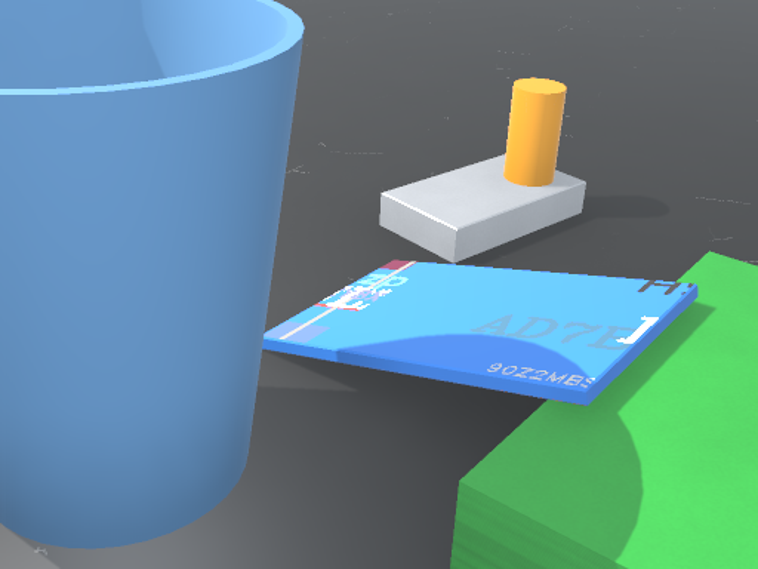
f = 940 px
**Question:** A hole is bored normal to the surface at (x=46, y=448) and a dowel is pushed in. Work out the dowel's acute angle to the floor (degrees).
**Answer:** 8 degrees

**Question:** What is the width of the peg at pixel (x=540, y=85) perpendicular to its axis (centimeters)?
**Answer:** 1.9 cm

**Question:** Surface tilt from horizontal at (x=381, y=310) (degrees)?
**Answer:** 15 degrees

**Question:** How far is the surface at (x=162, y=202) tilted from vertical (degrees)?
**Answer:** 7 degrees

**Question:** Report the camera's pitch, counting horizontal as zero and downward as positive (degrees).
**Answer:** 29 degrees

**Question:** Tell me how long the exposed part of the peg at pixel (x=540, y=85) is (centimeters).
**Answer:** 3.6 cm

